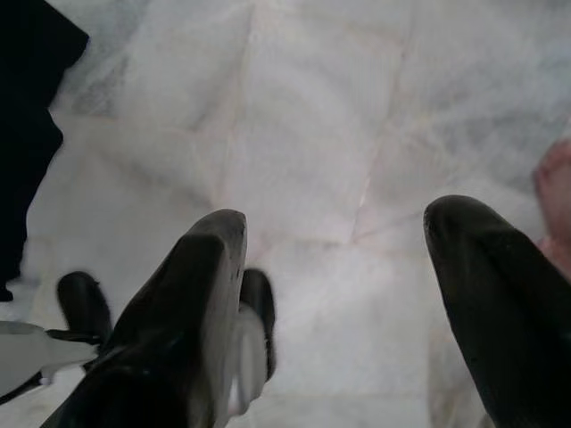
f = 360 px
Q: camera to the spot at pixel [451, 211] longer than camera to the spot at pixel [326, 28]? True or false?
A: False.
Q: how far between the spot at pixel [392, 267] and the spot at pixel [252, 76]
I need it in millimetres.
A: 418 mm.
Q: Is it more than 400 mm from the camera to the spot at pixel [369, 31]? True or false?
A: True.
Q: Please estimate how far the spot at pixel [451, 211] lies from the spot at pixel [125, 136]. I need it in millimetres.
A: 644 mm.
Q: how far between the spot at pixel [302, 349] and the spot at pixel [369, 31]
I need it in millimetres.
A: 570 mm.
Q: How far does the camera sit from the spot at pixel [125, 136] in millimetres?
A: 632 mm.
